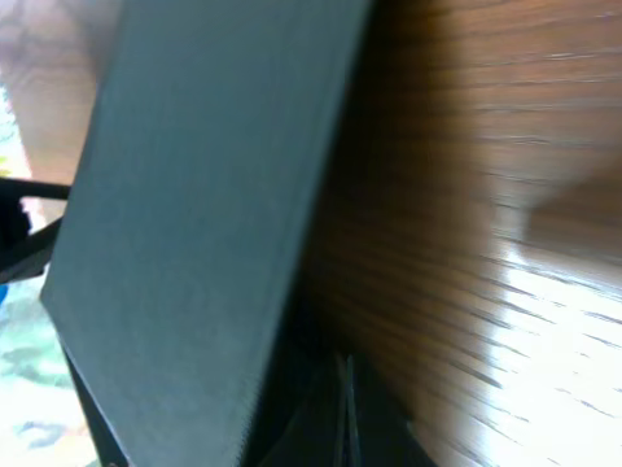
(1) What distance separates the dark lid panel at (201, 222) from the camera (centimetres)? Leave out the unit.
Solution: 13.0
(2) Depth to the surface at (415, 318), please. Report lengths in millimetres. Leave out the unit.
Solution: 136
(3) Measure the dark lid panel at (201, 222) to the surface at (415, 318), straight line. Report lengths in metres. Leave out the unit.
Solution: 0.074
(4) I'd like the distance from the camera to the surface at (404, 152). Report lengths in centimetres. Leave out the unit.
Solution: 12.1
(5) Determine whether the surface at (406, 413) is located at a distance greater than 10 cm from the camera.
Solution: yes
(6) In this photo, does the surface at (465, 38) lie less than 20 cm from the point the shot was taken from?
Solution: yes
